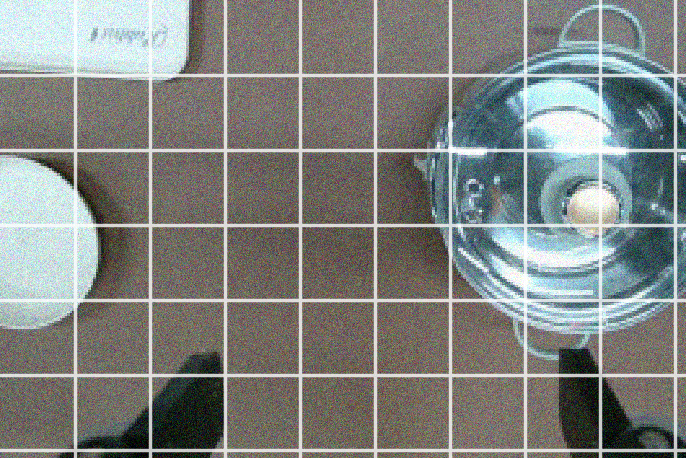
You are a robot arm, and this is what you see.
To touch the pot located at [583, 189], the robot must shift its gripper 12.8 centimeters to the right, 0.3 centimeters up and 25.8 centimeters forward.
